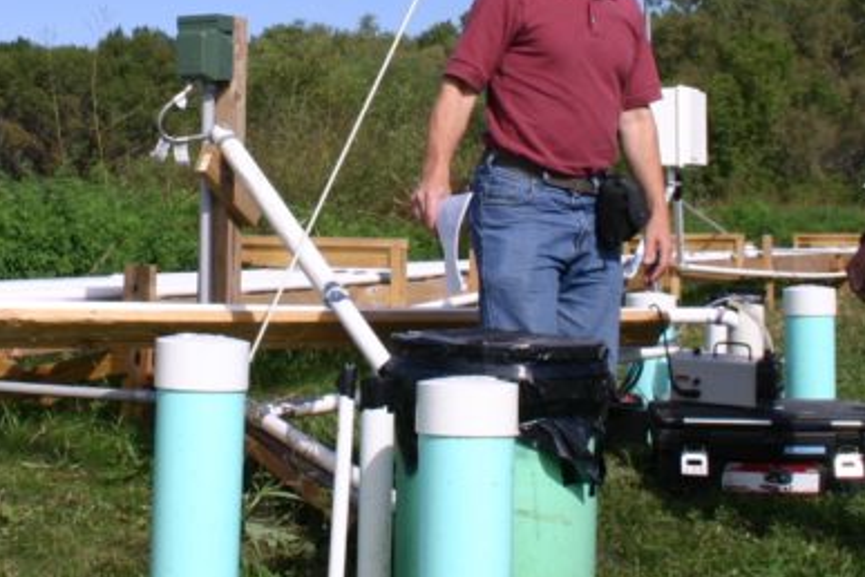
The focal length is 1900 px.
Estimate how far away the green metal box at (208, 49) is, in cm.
655.9
